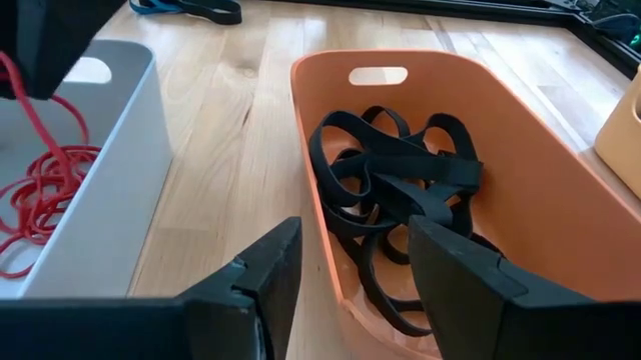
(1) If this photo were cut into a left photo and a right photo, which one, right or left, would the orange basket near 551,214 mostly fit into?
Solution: right
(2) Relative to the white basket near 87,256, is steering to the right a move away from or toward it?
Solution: away from
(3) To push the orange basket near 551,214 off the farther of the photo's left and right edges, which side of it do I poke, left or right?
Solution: right
